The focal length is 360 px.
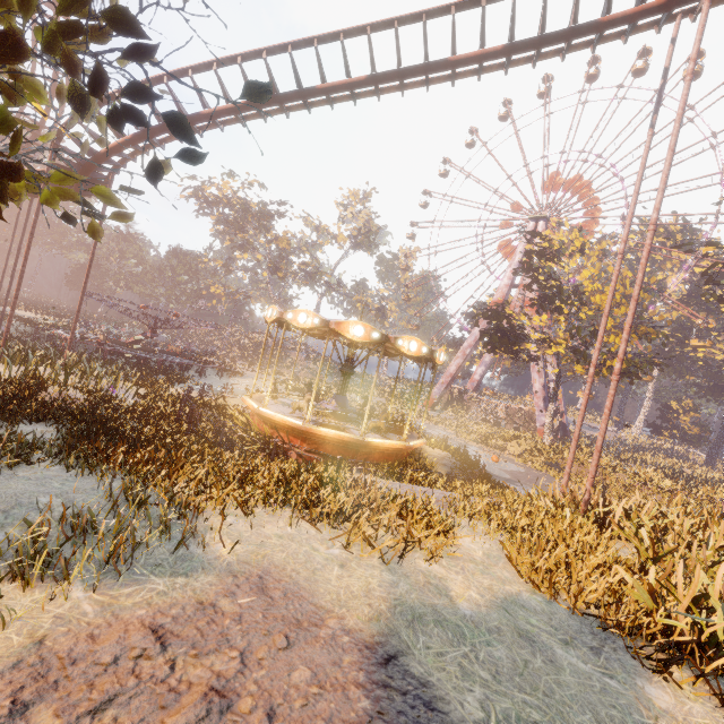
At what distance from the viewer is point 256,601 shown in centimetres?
360

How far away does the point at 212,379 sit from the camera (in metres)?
27.4

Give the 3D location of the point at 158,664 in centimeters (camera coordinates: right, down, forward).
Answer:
(-151, 226, 270)

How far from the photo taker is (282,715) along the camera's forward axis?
2.55m

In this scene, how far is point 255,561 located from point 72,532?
1.96m

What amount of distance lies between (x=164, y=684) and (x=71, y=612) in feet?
3.52

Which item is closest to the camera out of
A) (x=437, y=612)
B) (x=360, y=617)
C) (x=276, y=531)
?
(x=360, y=617)

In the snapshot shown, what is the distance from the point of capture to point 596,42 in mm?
11766

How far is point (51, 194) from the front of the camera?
110 inches

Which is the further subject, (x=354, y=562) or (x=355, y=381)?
(x=355, y=381)

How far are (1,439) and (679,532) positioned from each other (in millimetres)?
14418

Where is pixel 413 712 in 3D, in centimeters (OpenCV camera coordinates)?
(40, 273, 283)

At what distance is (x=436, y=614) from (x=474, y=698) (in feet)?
3.25

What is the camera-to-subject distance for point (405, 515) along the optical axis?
648 centimetres

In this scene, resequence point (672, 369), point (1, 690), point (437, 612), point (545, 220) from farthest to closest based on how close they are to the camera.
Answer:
point (672, 369) > point (545, 220) > point (437, 612) > point (1, 690)

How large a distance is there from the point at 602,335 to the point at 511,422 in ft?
115

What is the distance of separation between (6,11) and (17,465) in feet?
18.6

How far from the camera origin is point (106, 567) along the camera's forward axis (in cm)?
355

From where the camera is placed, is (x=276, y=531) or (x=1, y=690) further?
(x=276, y=531)

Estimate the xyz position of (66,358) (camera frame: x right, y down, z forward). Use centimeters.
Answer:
(-1343, -18, 1644)

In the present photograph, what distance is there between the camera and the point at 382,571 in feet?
15.3

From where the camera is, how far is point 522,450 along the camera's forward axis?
96.9ft

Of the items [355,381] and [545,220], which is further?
[355,381]
